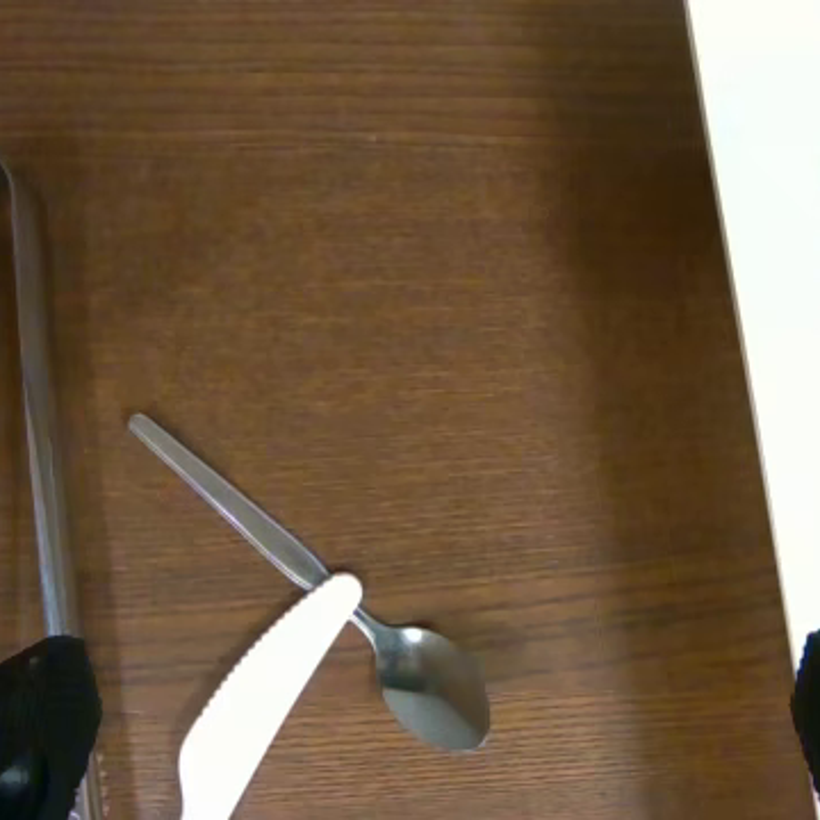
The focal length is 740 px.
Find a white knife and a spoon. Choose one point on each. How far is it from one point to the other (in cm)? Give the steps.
White knife: at (233, 730), depth ~ 21.7 cm
Spoon: at (431, 679), depth ~ 21.4 cm
Gap across the image ~ 6.1 cm
Depth gap = 21.7 - 21.4 = 0.3 cm
Total distance = sqrt(gap across the image**2 + depth gap**2) = sqrt(6.1**2 + 0.3**2) = 6.1 cm
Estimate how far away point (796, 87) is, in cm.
23.4
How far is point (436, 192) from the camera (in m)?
0.24
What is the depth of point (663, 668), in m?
0.23
